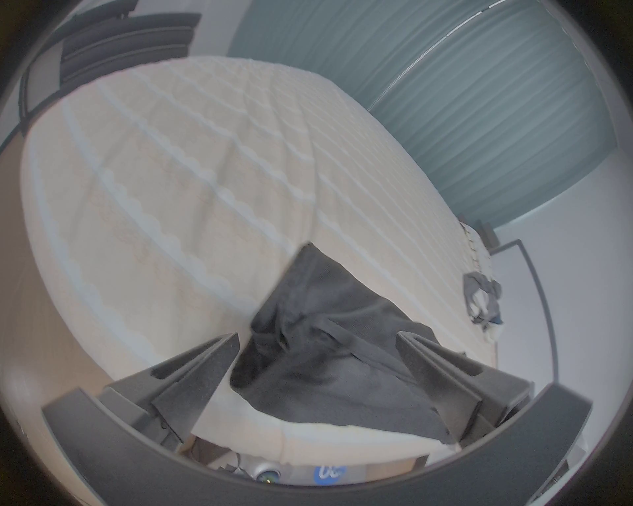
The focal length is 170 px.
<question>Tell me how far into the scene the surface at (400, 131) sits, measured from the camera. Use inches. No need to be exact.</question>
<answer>about 46 in</answer>
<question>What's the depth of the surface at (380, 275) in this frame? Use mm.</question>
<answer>about 255 mm</answer>
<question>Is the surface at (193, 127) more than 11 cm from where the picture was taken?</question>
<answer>yes</answer>
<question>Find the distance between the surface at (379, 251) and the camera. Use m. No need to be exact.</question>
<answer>about 0.28 m</answer>
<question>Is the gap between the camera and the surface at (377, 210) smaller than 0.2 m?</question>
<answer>no</answer>
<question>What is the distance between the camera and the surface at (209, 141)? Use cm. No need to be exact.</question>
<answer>about 17 cm</answer>
